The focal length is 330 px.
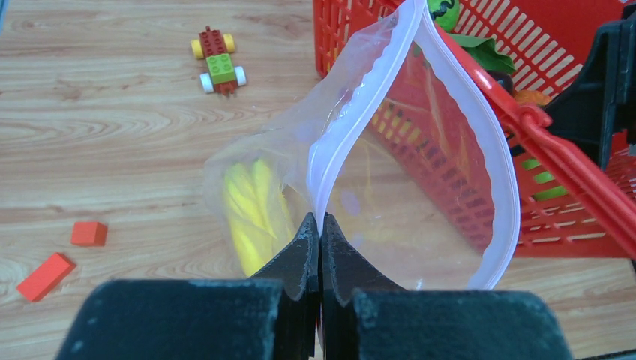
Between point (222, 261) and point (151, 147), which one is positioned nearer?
point (222, 261)

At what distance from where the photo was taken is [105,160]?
42.4cm

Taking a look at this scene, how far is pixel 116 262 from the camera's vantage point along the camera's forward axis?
1.259 feet

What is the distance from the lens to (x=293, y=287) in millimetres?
71

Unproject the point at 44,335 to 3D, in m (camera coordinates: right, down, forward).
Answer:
(-0.304, 0.166, 0.349)

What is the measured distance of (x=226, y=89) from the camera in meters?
0.466

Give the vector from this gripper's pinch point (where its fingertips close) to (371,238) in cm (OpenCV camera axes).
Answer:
(6.5, 5.6, 28.4)

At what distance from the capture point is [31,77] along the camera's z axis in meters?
0.451

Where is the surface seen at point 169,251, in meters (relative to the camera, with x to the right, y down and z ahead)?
(-0.189, 0.084, 0.396)

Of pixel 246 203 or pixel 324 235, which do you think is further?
pixel 246 203

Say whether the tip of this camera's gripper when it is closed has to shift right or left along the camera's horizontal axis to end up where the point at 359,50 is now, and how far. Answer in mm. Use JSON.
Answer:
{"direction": "right", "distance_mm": 20}

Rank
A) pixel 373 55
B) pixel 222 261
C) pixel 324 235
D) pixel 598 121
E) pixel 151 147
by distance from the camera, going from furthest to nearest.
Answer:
pixel 151 147, pixel 222 261, pixel 598 121, pixel 373 55, pixel 324 235

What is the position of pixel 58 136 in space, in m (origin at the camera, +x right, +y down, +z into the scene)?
(-0.354, -0.063, 0.427)

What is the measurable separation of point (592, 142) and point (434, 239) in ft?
0.803

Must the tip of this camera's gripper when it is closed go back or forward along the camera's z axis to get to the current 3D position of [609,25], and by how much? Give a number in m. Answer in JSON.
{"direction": "forward", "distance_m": 0.045}

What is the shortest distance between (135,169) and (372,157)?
325 mm

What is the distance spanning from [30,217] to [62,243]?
54 mm

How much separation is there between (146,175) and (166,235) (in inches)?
3.43

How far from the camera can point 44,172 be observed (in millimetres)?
409

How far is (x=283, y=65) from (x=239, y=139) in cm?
14.9

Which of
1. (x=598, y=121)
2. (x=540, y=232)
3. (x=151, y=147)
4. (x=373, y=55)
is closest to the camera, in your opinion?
(x=373, y=55)

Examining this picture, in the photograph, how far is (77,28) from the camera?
488mm

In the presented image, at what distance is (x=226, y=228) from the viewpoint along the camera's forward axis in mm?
406

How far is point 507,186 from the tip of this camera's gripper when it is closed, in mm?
95

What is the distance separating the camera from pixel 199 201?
1.382ft

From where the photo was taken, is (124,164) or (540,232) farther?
(124,164)

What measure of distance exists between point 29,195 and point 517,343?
0.530 meters
